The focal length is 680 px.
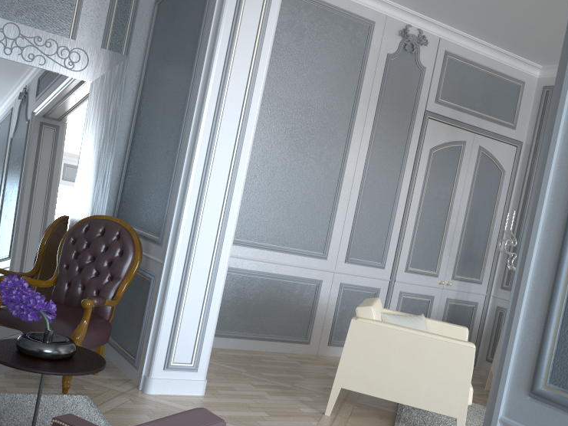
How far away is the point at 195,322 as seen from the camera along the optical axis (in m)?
3.52

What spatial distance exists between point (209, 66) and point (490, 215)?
3.55 metres

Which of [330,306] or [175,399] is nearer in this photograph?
[175,399]

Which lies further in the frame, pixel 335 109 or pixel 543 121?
pixel 543 121

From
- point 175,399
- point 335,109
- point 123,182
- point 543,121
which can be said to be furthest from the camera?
point 543,121

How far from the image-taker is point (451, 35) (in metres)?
5.60

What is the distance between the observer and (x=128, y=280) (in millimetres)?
3551

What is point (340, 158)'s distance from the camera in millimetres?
5173

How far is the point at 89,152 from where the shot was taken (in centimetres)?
401

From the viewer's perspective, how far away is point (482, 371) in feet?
19.8

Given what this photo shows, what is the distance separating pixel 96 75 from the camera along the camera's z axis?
13.3 feet

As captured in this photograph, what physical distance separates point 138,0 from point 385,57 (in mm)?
2020

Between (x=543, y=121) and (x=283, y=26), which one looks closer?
(x=283, y=26)

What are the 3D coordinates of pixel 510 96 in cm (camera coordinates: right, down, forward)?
(198, -102, 606)

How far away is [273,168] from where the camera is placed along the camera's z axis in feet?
16.0

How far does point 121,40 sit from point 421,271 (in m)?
3.09

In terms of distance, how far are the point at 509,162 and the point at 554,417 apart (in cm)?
491

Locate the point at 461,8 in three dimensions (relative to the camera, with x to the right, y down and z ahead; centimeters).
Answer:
(129, -149, 502)

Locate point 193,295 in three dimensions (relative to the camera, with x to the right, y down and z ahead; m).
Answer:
(-0.47, 0.43, 3.50)

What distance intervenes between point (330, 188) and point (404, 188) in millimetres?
731

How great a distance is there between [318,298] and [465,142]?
6.23ft

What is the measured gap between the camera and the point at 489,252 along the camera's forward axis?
616 centimetres

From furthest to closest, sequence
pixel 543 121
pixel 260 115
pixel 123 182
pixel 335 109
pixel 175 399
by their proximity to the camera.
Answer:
pixel 543 121 > pixel 335 109 > pixel 260 115 > pixel 123 182 > pixel 175 399
